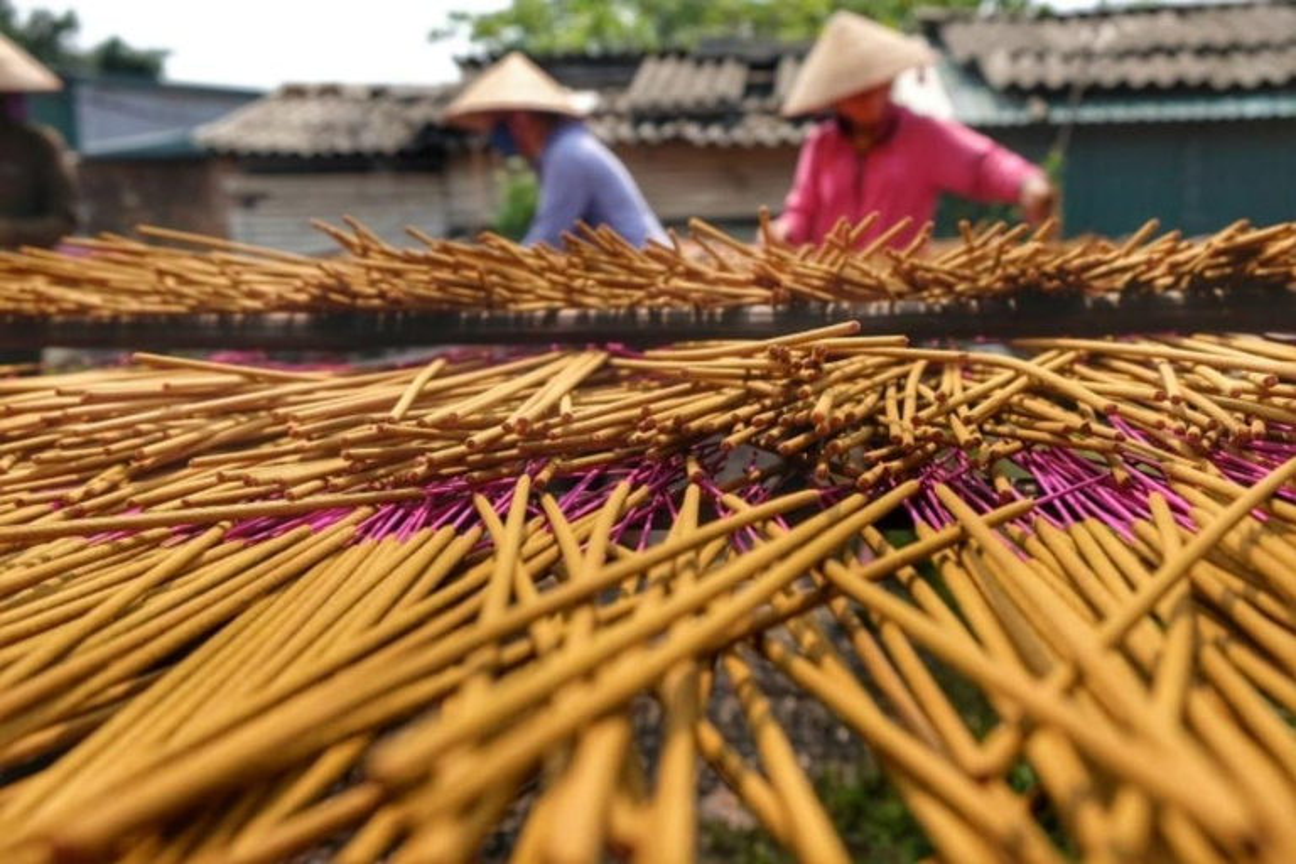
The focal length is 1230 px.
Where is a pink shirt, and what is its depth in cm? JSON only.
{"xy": [896, 178], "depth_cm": 325.2}
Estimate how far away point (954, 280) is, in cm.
191.0
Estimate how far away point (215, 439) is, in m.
1.779
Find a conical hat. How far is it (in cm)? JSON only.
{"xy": [851, 61], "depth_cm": 328.3}
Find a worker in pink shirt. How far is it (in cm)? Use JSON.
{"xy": [886, 144], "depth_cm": 327.8}
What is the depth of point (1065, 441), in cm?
161.2
